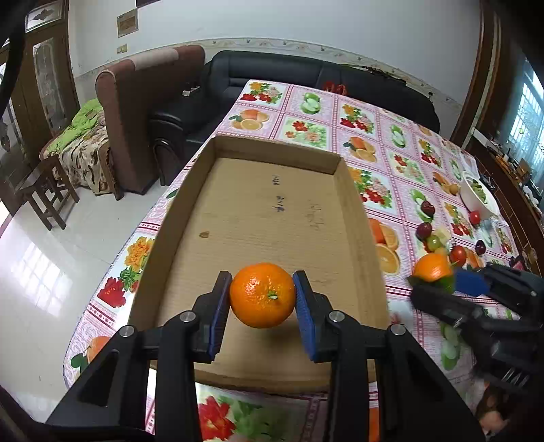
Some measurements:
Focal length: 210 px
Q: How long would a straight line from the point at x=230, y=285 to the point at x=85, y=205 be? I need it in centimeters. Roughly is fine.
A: 181
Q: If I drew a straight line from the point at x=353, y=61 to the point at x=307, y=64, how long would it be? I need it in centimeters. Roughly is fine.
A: 41
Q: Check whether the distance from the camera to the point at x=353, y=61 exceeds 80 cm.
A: Yep
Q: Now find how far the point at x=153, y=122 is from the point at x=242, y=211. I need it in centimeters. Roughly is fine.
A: 120
